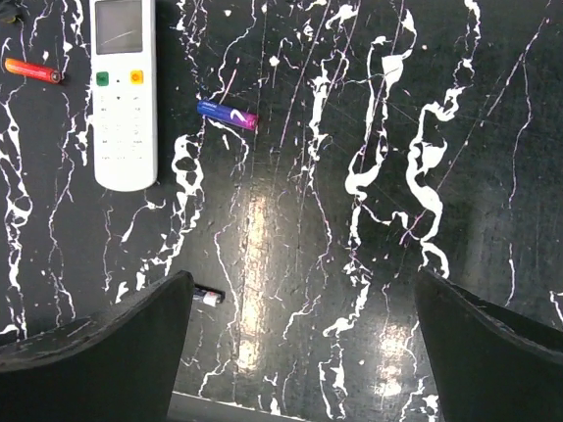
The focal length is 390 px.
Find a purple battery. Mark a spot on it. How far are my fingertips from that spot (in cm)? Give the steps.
Where the fingertips would meet: pixel (304, 283), depth: about 14.9 cm
Purple battery: pixel (214, 111), depth: about 26.6 cm
Ahead = object depth - fingertip depth = 26.6 - 14.9 = 11.7 cm
Right of the fingertips: about -6.4 cm
Down from the fingertips: about -10.4 cm
Total distance = sqrt(ahead^2 + right^2 + down^2) = sqrt(11.7^2 + (-6.4)^2 + (-10.4)^2) = 16.9 cm
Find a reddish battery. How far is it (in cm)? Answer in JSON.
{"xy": [16, 67], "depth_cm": 29.5}
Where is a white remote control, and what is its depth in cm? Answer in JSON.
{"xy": [123, 19], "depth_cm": 26.1}
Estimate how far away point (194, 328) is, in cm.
29.6
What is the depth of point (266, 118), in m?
0.268
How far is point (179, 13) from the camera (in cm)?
27.4
